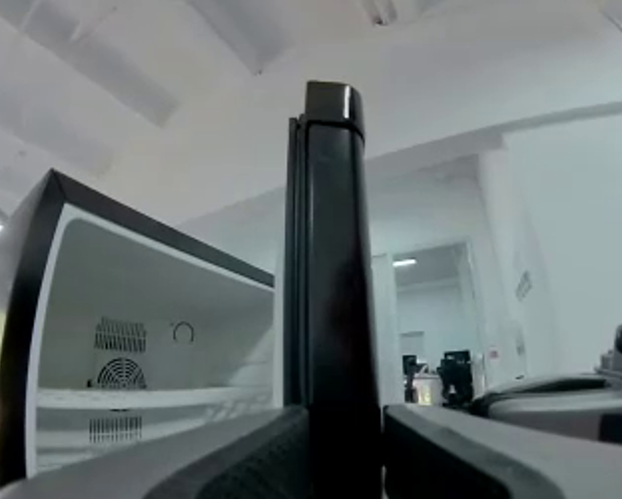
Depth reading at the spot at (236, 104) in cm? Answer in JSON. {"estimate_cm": 269}
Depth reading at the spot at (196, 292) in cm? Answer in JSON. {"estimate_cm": 43}
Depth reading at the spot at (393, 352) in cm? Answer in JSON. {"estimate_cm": 323}
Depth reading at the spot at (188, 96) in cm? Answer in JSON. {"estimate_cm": 323}
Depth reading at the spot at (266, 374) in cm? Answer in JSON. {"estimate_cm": 51}
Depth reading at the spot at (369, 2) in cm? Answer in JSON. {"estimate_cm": 190}
